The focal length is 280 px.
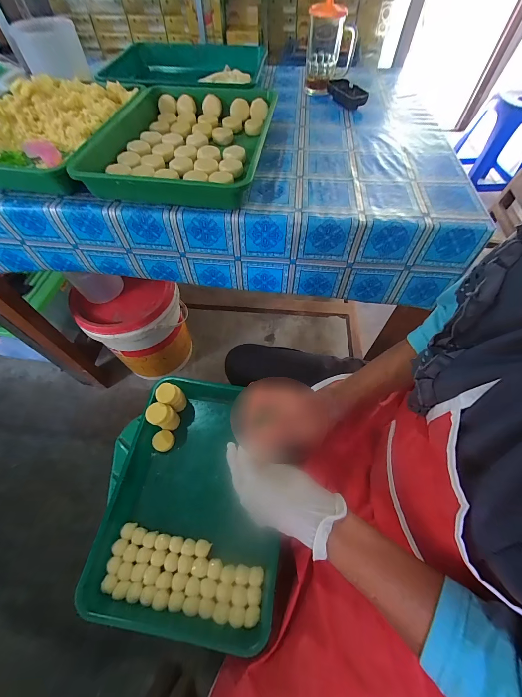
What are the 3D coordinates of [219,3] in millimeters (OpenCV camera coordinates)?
(-149, -1250, 1004)

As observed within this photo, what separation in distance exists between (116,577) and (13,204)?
0.594 m

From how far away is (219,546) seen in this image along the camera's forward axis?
0.442 m

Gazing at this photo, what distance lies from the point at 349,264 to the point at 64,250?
50.0cm

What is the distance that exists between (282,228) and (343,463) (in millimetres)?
370

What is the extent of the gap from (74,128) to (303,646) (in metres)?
0.889

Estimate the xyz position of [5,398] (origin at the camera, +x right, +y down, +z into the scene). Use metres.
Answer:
(-1.030, 0.200, 1.116)

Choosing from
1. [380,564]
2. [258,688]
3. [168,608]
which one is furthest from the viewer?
[168,608]

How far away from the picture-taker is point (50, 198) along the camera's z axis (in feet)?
1.448

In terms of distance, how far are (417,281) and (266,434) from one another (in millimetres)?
365

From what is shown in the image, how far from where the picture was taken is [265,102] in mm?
539

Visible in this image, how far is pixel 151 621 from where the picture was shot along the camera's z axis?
37.4 cm

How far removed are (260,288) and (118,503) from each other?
45.0 cm

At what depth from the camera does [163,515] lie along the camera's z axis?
18.19 inches

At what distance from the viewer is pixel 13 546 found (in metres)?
0.789

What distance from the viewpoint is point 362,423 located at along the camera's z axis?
16.93 inches

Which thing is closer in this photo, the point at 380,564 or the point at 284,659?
the point at 380,564

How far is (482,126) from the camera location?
135.7cm

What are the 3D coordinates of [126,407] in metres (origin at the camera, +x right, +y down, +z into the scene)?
(-0.488, 0.214, 1.004)

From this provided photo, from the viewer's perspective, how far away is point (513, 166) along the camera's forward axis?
1598 mm

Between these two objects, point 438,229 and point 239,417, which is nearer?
point 239,417

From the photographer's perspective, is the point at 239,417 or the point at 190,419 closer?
the point at 239,417

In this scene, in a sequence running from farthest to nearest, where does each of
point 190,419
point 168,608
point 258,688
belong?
point 190,419 → point 168,608 → point 258,688
